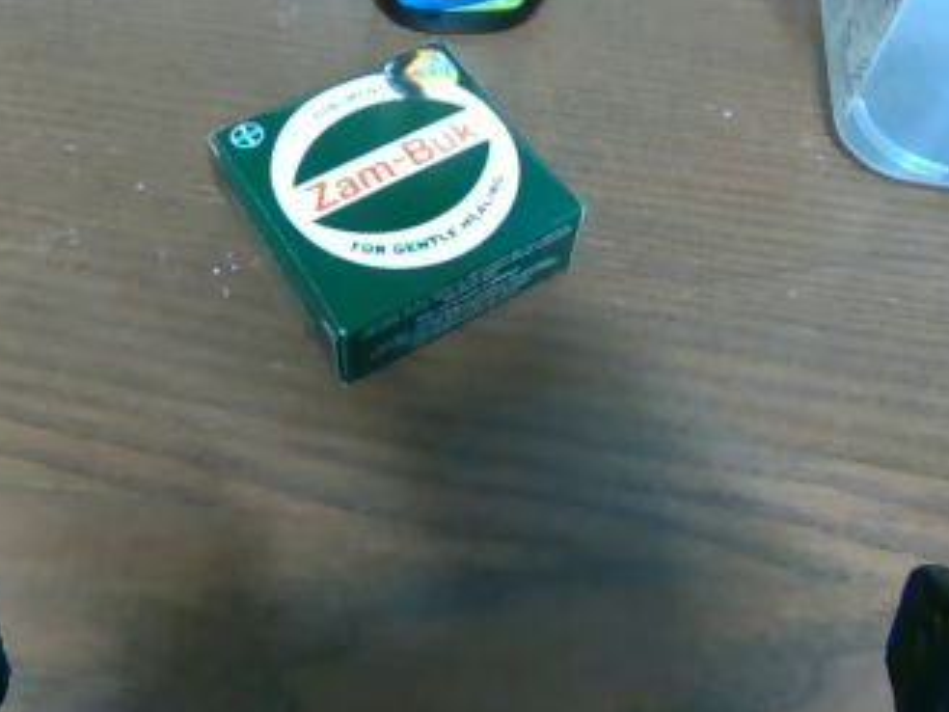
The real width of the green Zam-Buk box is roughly 6.3 cm.
